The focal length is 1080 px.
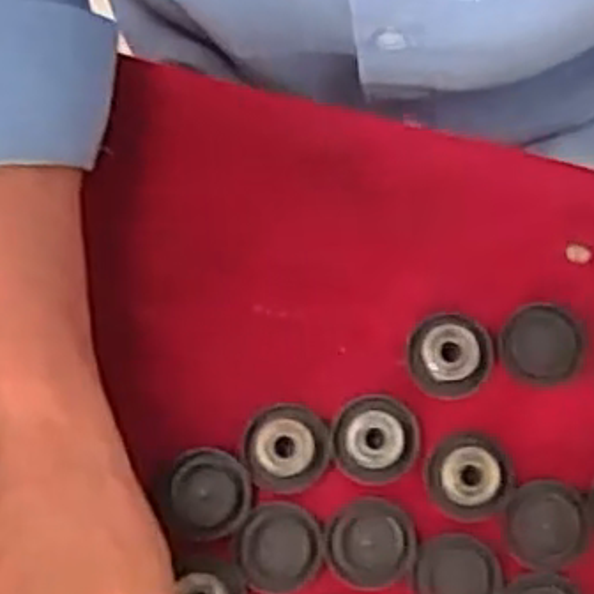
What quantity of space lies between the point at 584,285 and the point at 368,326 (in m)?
0.087

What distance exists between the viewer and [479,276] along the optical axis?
0.419 metres

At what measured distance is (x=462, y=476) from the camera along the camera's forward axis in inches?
15.80

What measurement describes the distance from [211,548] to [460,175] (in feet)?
0.569

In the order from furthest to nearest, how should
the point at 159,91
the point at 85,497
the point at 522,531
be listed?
the point at 159,91 → the point at 522,531 → the point at 85,497

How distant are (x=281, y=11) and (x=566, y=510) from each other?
0.715 feet

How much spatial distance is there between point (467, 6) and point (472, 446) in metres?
0.162

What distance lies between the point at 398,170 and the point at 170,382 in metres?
0.123

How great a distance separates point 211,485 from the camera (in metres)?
0.405

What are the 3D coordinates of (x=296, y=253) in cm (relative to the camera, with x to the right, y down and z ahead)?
(0.0, -1.7, 42.9)

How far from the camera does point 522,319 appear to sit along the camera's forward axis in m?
0.415

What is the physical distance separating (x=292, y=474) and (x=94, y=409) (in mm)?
80

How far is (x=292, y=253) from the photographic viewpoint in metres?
0.429

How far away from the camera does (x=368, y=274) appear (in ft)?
1.395

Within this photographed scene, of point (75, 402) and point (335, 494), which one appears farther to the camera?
point (335, 494)

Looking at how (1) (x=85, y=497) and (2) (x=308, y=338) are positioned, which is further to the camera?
(2) (x=308, y=338)

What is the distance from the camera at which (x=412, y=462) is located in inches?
15.94

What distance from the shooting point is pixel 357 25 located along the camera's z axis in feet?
1.360

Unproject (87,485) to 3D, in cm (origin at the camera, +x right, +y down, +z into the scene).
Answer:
(-6.8, 6.1, 35.9)

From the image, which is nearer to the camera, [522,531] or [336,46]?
[522,531]

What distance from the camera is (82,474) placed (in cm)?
36.0

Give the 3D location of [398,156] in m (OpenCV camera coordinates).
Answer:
(0.041, -0.057, 0.432)

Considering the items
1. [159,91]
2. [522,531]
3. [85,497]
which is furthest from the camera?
[159,91]
